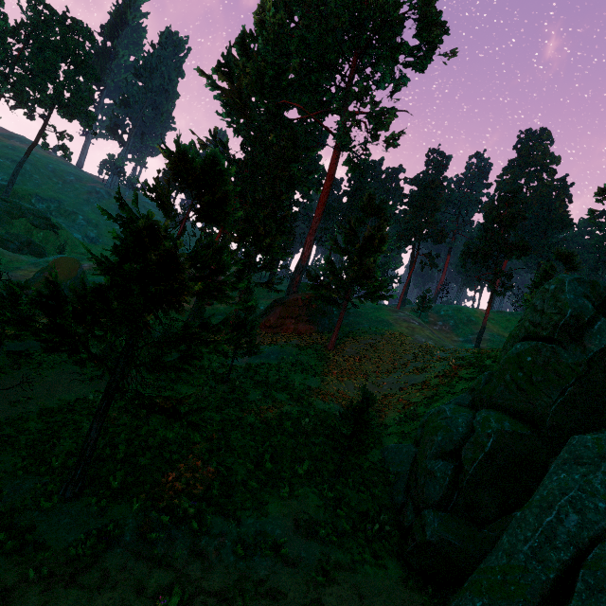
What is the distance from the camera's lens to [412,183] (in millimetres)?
68625

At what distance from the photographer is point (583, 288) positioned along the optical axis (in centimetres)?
1205

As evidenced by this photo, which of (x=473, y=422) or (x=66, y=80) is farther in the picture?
(x=66, y=80)

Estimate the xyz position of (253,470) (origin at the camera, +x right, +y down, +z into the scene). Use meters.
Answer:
(-1.86, 6.24, 11.32)

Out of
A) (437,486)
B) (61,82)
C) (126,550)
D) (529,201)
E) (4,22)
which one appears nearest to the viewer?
(126,550)

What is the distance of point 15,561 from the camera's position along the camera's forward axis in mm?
7430

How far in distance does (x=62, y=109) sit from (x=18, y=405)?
216 feet

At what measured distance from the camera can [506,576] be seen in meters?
6.46

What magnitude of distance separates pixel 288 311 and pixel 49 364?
23015 millimetres

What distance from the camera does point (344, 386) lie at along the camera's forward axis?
2338 centimetres

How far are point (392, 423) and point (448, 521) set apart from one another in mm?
8817

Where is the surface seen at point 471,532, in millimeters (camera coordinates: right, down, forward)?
(4997, 6826, 9008)

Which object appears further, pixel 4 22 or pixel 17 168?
pixel 17 168

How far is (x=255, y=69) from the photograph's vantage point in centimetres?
4000

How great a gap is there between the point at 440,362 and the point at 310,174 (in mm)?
35054

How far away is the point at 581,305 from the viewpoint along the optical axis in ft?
36.9

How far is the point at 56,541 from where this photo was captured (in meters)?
7.85

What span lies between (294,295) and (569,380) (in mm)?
29185

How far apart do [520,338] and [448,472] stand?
691cm

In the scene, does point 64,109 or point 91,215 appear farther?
point 91,215

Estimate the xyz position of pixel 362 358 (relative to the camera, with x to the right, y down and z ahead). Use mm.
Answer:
(5811, 5439, 29750)

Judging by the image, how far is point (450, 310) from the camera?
5959 cm

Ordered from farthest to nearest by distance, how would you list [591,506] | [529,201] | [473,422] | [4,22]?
[529,201] → [4,22] → [473,422] → [591,506]
